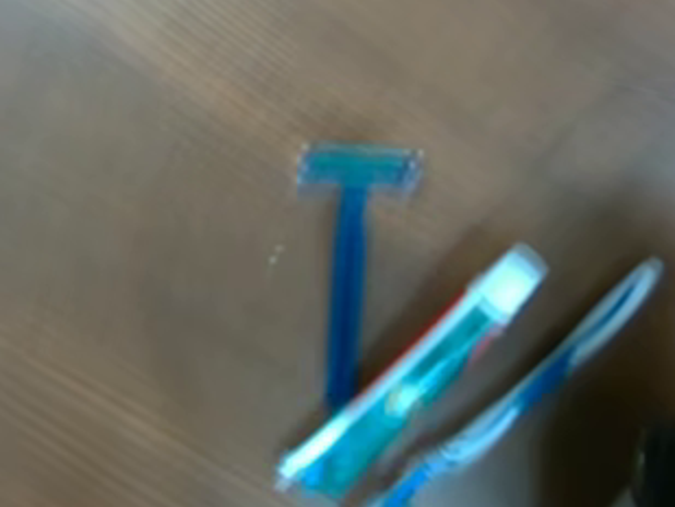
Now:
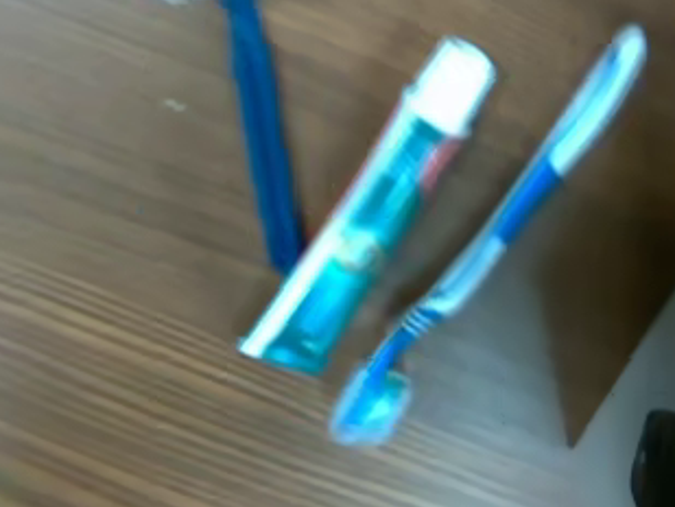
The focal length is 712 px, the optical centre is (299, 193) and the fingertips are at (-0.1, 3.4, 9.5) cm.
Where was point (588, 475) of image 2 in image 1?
out of view
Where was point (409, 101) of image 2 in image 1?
[472, 291]
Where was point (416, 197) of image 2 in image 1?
[459, 365]
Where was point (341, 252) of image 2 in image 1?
[388, 399]
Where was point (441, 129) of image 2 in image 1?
[490, 315]
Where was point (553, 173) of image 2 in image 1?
[571, 362]
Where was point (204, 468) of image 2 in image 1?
out of view
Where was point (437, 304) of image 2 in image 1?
[456, 451]
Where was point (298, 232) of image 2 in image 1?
[354, 379]
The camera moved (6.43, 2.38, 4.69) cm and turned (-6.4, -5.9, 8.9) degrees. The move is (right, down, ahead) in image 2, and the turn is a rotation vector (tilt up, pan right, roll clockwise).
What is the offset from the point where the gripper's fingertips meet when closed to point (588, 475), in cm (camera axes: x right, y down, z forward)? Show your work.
In image 1: out of view, so can't triangulate
Depth by eye: about 29.7 cm
Right of the camera: about 12.2 cm
Down from the camera: about 11.9 cm
Offset = (right, down, depth) - fingertips = (12.2, 11.9, 29.7) - (-0.1, 3.4, 9.5) = (12.3, 8.5, 20.2) cm
Would closing now pinch that exact spot? no
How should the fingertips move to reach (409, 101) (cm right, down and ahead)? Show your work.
In image 1: (472, 291)
Lens distortion: small
With the camera's turn undone = (472, 291) rotated by (6.4, 5.9, -8.9) degrees = (558, 179)
Parallax in x = 558 - 409 = 149 px
Pixels from centre = 558 - 299 = 259 px
Depth = (focal length * move right - pixels from centre * move ahead) / parallax = (712 * 6.43 - 259 * 4.69) / 149 = (4578.16 - 1214.71) / 149 = 3363.45 / 149 = 22.6 cm
Right of the camera = (x - centre x) * depth / focal length = (409 - 299) * 22.6 / 712 = 3.5 cm
Down from the camera = (y - centre y) * depth / focal length = (101 - 193) * 22.6 / 712 = -2.9 cm
Offset = (right, down, depth) - fingertips = (3.5, -2.9, 22.6) - (-0.1, 3.4, 9.5) = (3.6, -6.3, 13.1) cm
Would closing now pinch that exact spot? no
